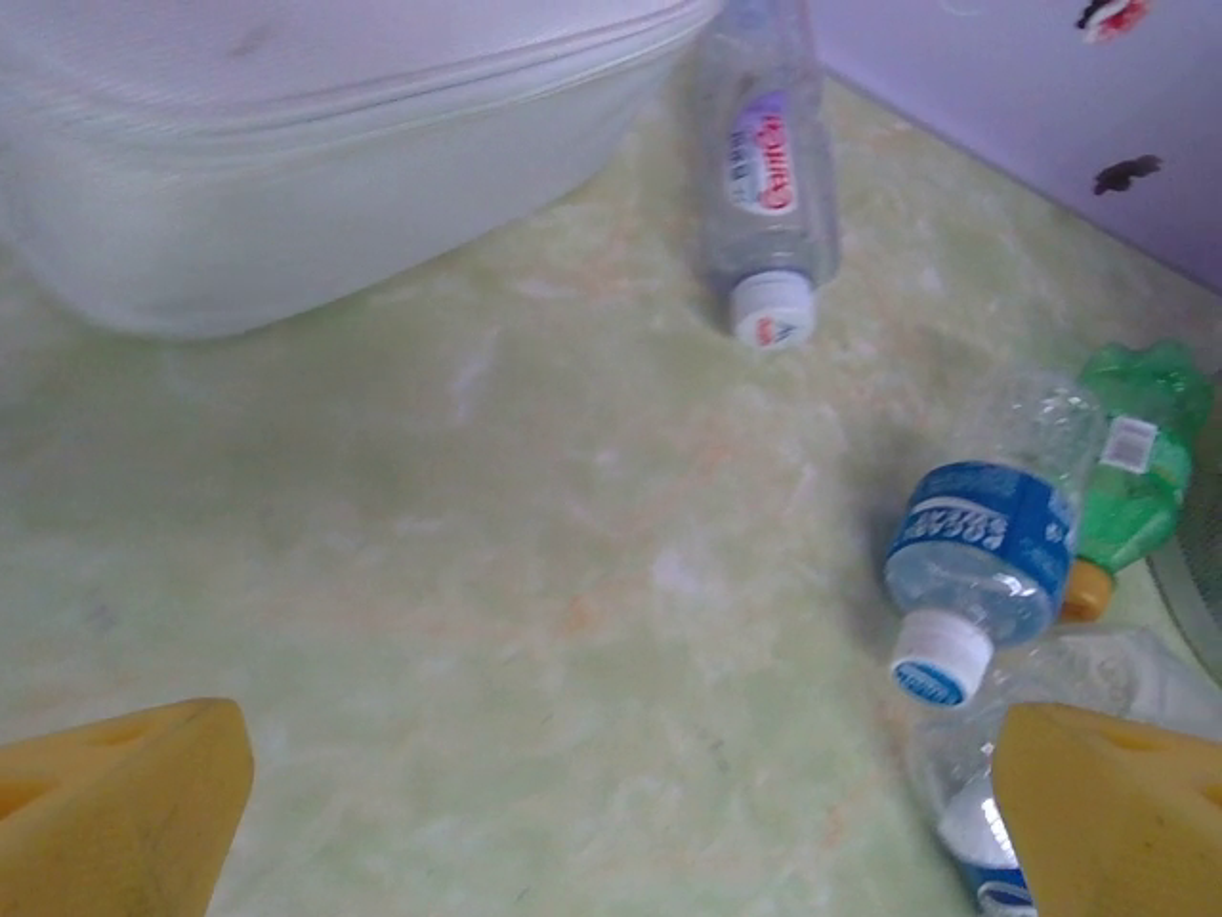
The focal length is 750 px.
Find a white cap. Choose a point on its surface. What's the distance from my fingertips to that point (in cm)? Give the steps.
Where the fingertips would meet: at (619, 692), depth ≈ 9.5 cm
White cap: at (940, 663), depth ≈ 25.9 cm
Ahead = object depth - fingertip depth = 25.9 - 9.5 = 16.4 cm
Right of the fingertips ≈ 11.3 cm
Down from the fingertips ≈ 4.2 cm
Straight-line distance = √(ahead² + right² + down²) = √(16.4² + 11.3² + 4.2²) = 20.4 cm
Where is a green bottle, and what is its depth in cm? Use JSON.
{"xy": [1156, 396], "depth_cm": 36.9}
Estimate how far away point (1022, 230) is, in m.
0.479
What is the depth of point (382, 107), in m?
0.166
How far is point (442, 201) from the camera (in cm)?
22.3
